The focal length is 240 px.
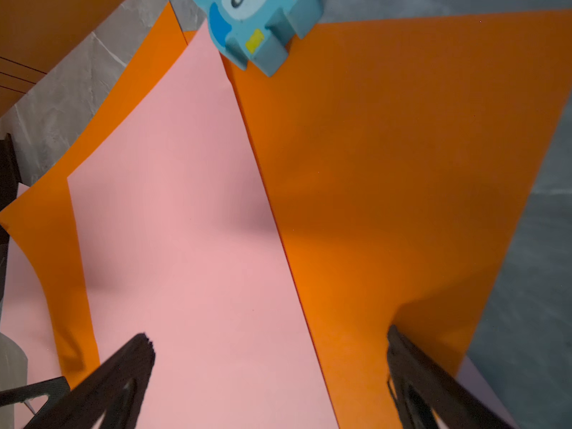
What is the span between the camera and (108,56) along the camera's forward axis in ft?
0.642

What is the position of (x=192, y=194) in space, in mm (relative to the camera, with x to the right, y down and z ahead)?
(-62, -13, 155)

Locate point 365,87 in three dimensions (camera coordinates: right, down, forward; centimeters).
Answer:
(3.5, -5.3, 10.9)

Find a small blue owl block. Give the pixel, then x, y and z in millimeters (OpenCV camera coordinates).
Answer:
(259, 30), at (-13, -81, 111)

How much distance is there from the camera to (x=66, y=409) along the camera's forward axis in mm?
58

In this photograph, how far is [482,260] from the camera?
0.094 m

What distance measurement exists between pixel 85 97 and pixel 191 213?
17.4 centimetres

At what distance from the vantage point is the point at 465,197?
9.6cm

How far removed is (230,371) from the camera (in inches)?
5.73

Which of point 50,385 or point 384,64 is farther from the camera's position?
point 50,385

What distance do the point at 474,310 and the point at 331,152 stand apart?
0.080m

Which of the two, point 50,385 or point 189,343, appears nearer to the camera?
point 189,343

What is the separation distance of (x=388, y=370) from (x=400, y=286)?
0.035 meters

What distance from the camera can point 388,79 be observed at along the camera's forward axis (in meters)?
0.105

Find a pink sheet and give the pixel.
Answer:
(174, 223)

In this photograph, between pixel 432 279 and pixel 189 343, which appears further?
pixel 189 343

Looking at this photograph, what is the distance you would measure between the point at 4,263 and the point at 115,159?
0.244 meters

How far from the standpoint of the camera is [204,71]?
14.6 cm

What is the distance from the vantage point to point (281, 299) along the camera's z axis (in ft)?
0.426
